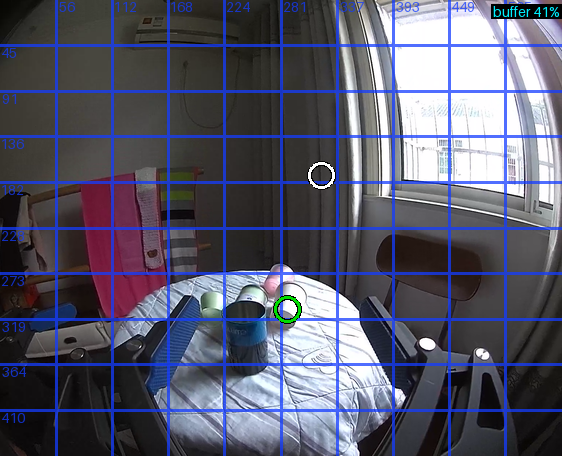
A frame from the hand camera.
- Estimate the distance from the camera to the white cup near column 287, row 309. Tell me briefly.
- About 41 centimeters.
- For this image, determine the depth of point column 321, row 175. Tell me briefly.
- Estimated at 104 centimeters.
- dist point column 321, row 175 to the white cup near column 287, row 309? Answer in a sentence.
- My estimate is 77 centimeters.
